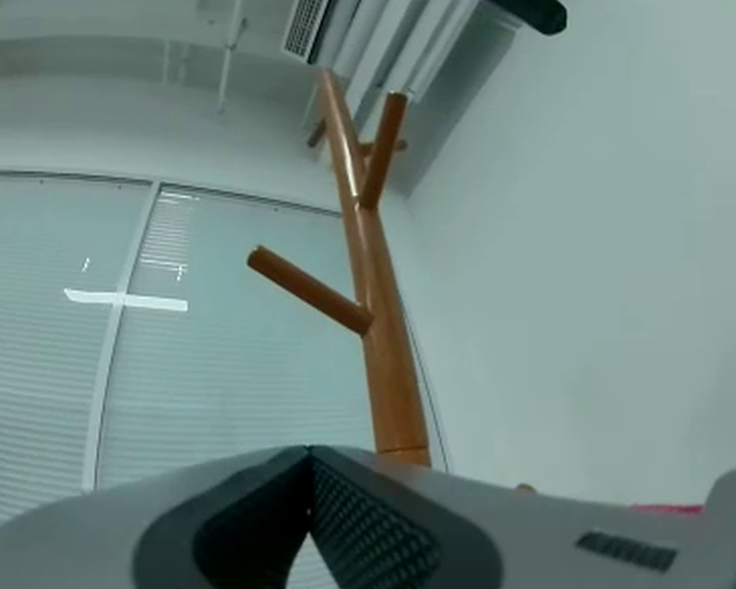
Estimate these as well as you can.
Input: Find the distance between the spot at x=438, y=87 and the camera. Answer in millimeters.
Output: Looks like 1579 mm.
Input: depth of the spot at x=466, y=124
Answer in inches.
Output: Roughly 55.2 in.
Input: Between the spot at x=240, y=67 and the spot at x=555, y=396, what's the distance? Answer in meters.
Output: They're about 2.233 m apart.
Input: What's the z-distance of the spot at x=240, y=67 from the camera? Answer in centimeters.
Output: Around 148.1 cm.
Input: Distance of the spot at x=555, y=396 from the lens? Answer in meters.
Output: About 0.932 m.
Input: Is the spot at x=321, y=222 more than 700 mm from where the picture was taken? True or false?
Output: true
